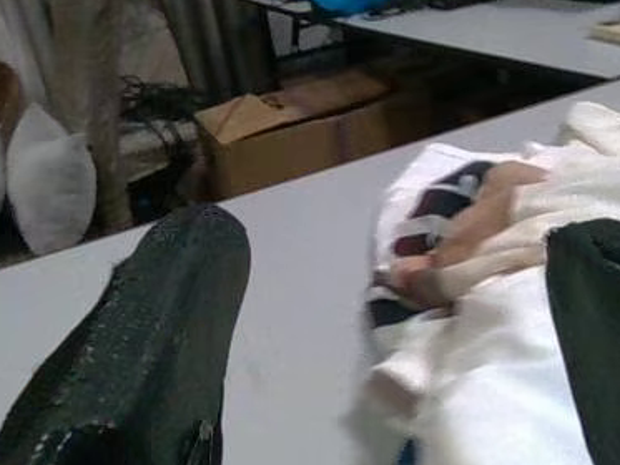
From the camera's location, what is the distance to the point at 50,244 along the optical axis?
3.793 ft

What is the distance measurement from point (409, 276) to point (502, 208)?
67mm

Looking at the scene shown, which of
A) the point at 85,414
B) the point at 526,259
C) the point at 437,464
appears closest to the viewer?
the point at 85,414

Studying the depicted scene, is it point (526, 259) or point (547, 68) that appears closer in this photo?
point (526, 259)

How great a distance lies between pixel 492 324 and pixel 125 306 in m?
0.195

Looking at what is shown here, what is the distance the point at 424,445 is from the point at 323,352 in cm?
20.1

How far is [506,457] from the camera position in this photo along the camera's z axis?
0.193 m

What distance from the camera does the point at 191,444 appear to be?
7.6cm

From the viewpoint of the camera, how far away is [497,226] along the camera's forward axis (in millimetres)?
374

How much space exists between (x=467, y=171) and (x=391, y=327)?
0.538ft

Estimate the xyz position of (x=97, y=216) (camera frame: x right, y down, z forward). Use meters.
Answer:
(-0.375, -0.027, 1.209)

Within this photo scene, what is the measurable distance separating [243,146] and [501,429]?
111.6 centimetres

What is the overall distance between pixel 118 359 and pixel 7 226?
1.231m

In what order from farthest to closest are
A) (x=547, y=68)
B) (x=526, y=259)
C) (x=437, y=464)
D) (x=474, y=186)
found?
1. (x=547, y=68)
2. (x=474, y=186)
3. (x=526, y=259)
4. (x=437, y=464)

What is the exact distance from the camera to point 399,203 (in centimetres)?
55.6

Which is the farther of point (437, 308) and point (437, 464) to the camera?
point (437, 308)

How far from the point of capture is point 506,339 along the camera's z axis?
0.763 ft

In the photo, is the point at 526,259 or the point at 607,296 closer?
the point at 607,296

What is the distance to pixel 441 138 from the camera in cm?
69.9

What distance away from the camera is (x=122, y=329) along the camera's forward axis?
0.229 feet

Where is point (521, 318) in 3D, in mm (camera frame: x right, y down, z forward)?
(75, 31, 238)

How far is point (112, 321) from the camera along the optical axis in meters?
0.071

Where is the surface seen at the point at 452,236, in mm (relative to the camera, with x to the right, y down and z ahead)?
(84, 3, 394)
